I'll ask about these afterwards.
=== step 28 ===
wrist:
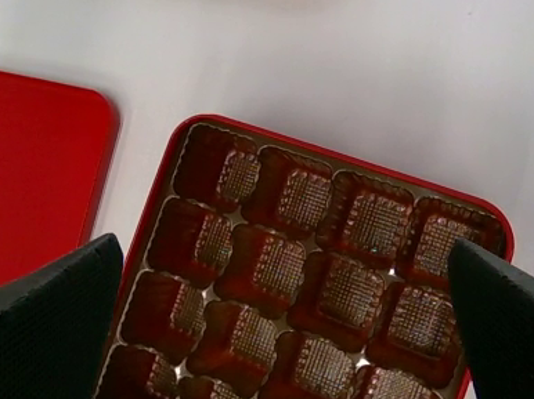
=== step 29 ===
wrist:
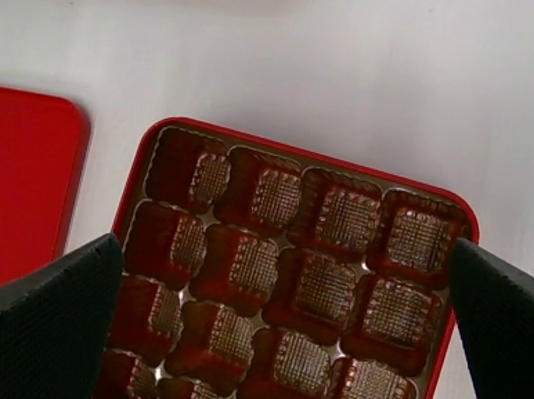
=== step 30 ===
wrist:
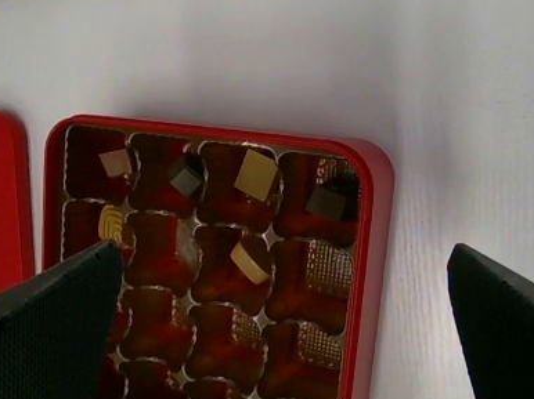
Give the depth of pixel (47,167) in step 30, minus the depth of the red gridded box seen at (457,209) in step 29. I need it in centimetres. 5.1
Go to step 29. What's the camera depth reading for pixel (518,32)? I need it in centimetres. 30.1
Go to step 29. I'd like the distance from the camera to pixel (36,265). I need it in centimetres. 37.3
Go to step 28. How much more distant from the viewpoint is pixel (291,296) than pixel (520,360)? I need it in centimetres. 20.4
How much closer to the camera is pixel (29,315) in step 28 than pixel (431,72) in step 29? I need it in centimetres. 21.1
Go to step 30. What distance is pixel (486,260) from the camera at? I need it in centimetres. 12.6
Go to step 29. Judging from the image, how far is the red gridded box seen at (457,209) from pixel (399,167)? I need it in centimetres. 6.4
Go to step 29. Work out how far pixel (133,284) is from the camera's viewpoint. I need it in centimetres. 31.2
